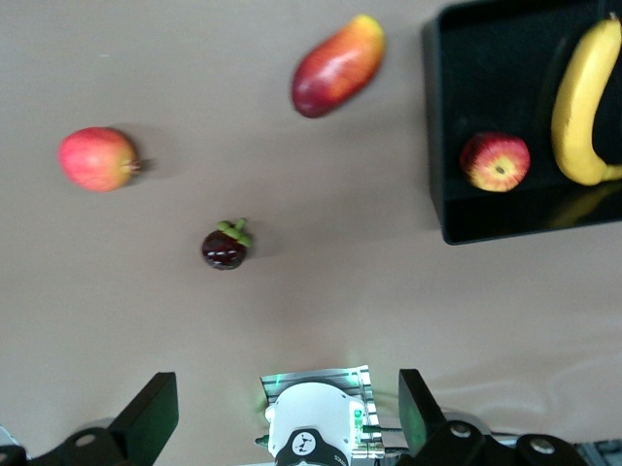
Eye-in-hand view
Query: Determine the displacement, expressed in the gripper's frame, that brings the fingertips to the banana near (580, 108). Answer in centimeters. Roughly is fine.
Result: In the end effector's frame, the offset from the fingertips to the banana near (580, 108) is 31 centimeters right, 18 centimeters up and 27 centimeters forward.
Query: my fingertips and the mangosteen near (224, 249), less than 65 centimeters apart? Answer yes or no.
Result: yes
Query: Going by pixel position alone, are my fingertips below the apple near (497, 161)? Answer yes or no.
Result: Yes.
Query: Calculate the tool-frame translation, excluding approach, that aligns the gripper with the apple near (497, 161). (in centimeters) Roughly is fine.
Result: To center the apple near (497, 161) on the tool axis, the gripper moves 21 centimeters right and 12 centimeters up.
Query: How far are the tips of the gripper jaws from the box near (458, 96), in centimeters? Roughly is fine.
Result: Around 41 centimeters, I'd say.
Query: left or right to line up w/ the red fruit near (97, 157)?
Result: Pretty sure it's left.
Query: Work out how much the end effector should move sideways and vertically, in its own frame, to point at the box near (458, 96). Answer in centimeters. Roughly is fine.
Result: The sideways and vertical offset from the gripper's axis to the box near (458, 96) is 18 centimeters right and 20 centimeters up.
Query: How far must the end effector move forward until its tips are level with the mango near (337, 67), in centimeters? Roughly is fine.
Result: It's 24 centimeters.
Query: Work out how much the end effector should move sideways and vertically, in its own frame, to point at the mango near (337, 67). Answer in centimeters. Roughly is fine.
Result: The in-plane displacement from the gripper axis to the mango near (337, 67) amounts to 3 centimeters right and 22 centimeters up.
